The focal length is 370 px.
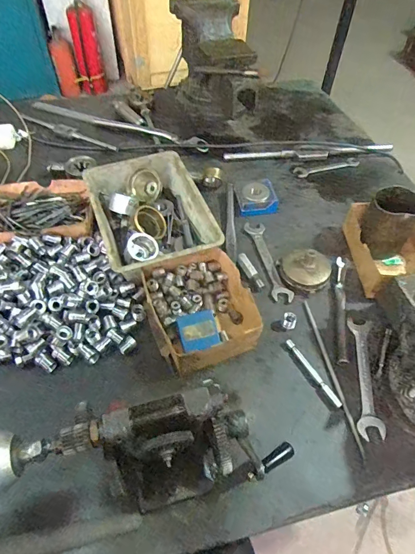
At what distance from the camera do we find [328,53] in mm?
1231

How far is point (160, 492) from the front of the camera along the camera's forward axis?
0.410m

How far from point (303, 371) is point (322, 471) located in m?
0.122

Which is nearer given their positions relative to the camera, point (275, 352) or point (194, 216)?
point (275, 352)

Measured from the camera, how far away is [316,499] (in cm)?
42.3

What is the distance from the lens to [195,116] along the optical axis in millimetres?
897

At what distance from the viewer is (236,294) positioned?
561 mm

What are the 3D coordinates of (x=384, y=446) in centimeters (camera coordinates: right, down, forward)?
(21.5, 20.5, 45.3)

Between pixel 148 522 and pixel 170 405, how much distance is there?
0.179m

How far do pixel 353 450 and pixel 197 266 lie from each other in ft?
1.060

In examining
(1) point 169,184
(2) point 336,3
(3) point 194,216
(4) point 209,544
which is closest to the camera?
(4) point 209,544

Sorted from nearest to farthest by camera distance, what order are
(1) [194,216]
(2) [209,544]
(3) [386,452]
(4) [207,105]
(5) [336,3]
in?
(2) [209,544] < (3) [386,452] < (1) [194,216] < (4) [207,105] < (5) [336,3]

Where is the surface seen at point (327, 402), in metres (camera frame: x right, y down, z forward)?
(0.154, 0.161, 0.481)

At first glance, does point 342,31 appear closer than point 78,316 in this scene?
No

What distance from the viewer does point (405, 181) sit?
0.789 meters

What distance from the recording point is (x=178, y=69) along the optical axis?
1.095 m

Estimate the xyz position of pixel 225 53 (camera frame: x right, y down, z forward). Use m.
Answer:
(0.039, -0.482, 0.810)

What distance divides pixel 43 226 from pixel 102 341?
9.69 inches

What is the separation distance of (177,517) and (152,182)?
533 millimetres

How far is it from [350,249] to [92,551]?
55.7cm

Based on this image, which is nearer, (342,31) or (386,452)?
(386,452)

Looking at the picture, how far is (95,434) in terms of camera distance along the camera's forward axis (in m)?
0.293

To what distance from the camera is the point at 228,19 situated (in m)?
0.855
